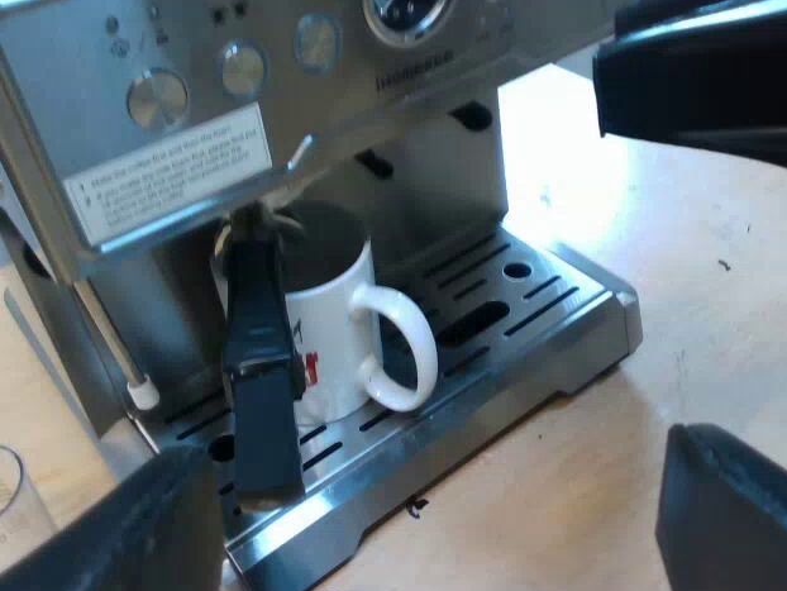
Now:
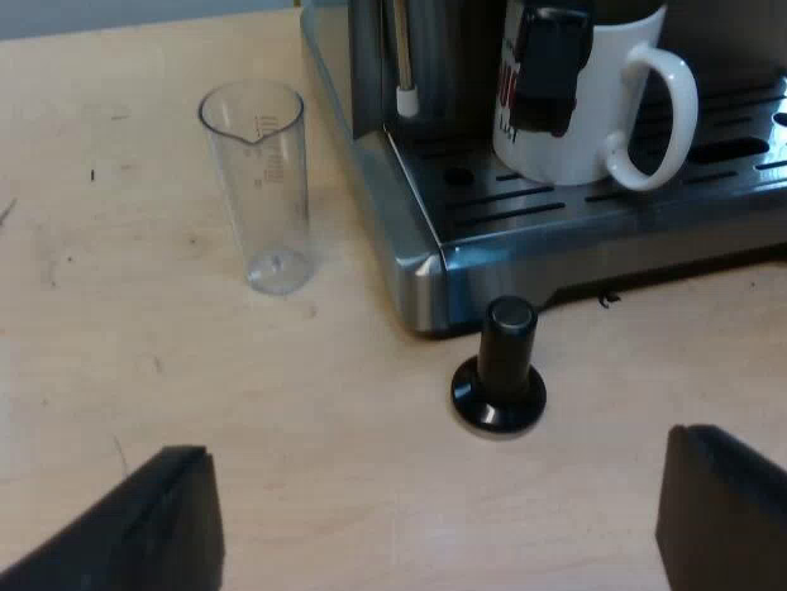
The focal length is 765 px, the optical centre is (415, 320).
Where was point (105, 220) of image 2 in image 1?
out of view
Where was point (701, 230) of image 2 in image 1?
[477, 417]
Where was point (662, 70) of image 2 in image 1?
[385, 310]
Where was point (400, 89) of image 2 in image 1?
[131, 386]
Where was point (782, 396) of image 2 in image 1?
[602, 555]
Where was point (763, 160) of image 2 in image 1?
[508, 323]
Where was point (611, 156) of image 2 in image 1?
[370, 383]
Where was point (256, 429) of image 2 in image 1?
out of view
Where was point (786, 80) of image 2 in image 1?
[502, 225]
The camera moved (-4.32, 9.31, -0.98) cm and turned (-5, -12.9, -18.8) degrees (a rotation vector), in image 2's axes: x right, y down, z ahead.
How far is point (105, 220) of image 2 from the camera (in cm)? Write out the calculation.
Match in image 1: out of view, so can't triangulate
Depth by eye ≈ 48.9 cm
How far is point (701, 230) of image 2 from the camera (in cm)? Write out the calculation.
Match in image 1: (477, 417)
Lens distortion: small
With the camera's turn undone = (477, 417) rotated by (5, 12.9, 18.8) degrees = (627, 397)
Disparity in y = 397 − 230 = 167 px
Pixels from centre = 397 − 320 = 77 px
Depth = (focal length × move down − pixels from centre × move ahead) / disparity = (765 × 9.31 − 77 × (-0.98)) / 167 = (7122.15 − (-75.46)) / 167 = 7197.61 / 167 = 43.1 cm
